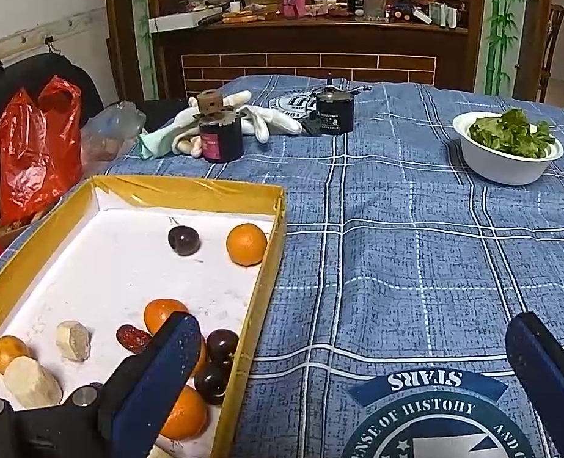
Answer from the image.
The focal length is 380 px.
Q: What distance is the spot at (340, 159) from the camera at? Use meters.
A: ~0.459 metres
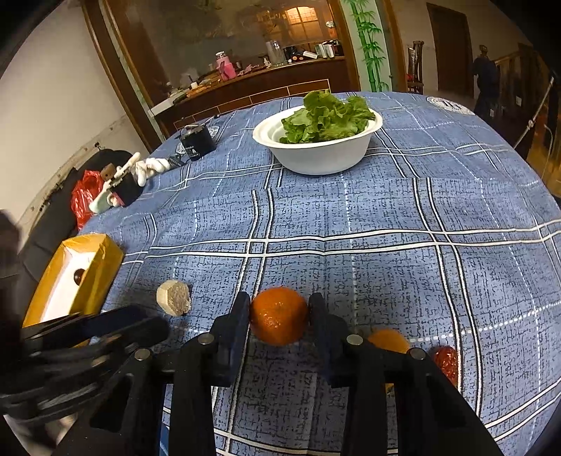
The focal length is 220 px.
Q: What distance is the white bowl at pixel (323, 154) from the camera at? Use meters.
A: ~0.183 metres
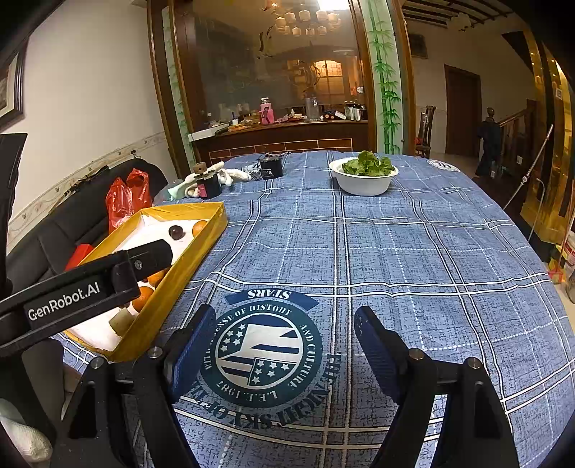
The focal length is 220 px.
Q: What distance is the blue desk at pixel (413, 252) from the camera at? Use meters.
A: ~0.265 metres
